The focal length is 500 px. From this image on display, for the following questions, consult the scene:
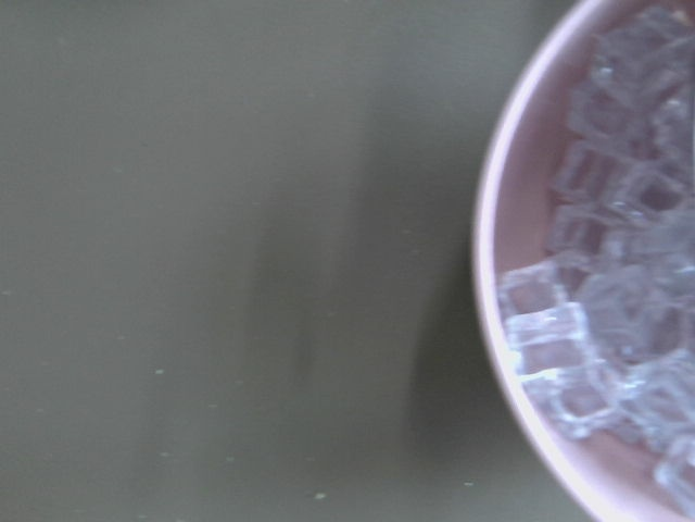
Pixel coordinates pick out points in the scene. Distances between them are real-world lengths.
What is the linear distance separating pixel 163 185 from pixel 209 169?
0.083 ft

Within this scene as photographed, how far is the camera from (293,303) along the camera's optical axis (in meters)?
0.244

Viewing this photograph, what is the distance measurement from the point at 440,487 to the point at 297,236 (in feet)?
0.442

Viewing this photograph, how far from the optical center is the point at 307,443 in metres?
0.238

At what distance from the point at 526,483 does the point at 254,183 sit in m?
0.189

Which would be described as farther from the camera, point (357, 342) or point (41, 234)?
point (41, 234)

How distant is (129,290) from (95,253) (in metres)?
0.027

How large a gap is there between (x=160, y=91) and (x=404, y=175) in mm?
134

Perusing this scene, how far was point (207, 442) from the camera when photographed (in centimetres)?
24.4

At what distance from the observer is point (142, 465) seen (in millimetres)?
247

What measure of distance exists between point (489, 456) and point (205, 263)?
0.162 meters

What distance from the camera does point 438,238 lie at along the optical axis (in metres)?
0.237

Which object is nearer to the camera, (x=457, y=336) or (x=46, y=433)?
(x=457, y=336)

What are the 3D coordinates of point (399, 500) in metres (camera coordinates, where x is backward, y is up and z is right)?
(-0.230, -0.111, 0.024)

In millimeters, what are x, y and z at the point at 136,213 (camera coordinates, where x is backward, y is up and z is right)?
(-257, 23, -108)

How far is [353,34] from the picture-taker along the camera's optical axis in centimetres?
24.9

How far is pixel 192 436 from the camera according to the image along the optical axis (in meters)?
0.245

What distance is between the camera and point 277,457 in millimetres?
239

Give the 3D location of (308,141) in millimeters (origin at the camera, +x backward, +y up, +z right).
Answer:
(-248, 58, -19)

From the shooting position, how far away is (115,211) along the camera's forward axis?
0.847 feet
